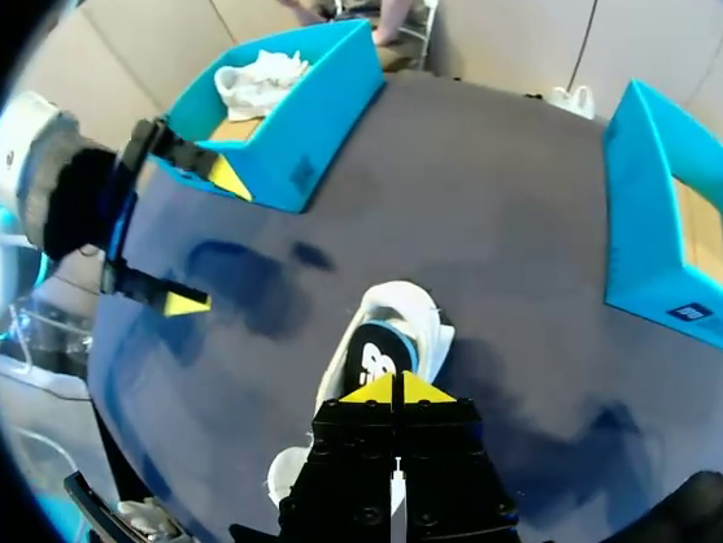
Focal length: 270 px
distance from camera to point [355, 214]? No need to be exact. The depth is 34 centimetres.
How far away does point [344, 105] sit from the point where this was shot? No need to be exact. About 35 centimetres.
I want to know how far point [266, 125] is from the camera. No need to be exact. The depth is 24 centimetres.
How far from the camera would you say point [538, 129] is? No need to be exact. The depth is 32 centimetres.
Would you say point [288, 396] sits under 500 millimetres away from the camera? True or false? true
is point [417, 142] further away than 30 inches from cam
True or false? false
